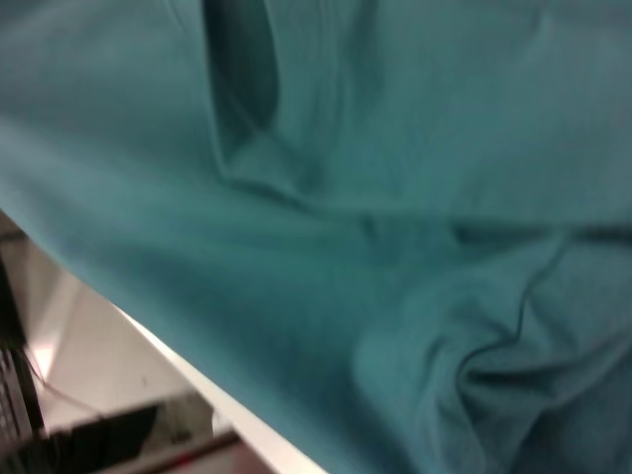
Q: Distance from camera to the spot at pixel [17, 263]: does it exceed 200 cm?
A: No
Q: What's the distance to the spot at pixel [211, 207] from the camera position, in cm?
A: 32.6 cm
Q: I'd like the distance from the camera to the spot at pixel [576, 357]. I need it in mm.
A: 228 mm
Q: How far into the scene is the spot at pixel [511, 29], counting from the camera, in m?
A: 0.243 m
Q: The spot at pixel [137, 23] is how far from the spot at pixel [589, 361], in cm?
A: 31.1 cm
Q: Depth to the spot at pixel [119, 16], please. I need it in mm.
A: 380 mm
